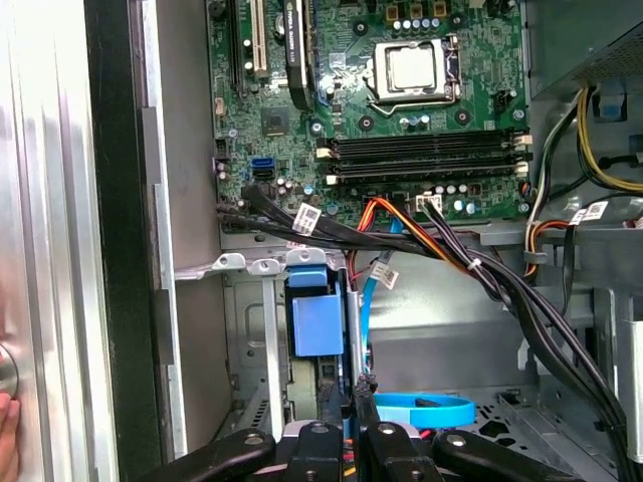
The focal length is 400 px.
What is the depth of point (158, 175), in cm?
16.3
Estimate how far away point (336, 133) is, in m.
0.31
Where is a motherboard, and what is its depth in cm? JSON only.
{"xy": [349, 100], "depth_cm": 31.0}
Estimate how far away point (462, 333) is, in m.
0.33
